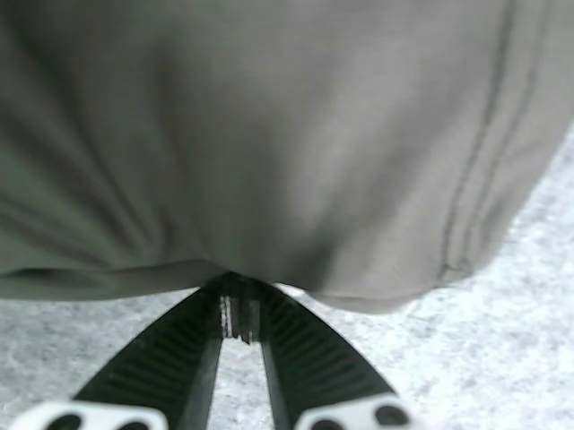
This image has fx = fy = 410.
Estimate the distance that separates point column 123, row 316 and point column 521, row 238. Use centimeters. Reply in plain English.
Point column 521, row 238 lies at a distance from point column 123, row 316 of about 13.3 centimeters.

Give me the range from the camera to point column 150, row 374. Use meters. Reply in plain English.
Measured from the camera, point column 150, row 374 is 0.087 meters away.

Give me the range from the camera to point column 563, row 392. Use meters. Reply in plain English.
Measured from the camera, point column 563, row 392 is 0.156 meters away.

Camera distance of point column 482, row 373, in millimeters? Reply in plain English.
The range from the camera to point column 482, row 373 is 151 millimeters.

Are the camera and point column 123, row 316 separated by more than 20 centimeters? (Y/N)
N

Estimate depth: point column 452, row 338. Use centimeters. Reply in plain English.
The range from the camera to point column 452, row 338 is 14.4 centimeters.

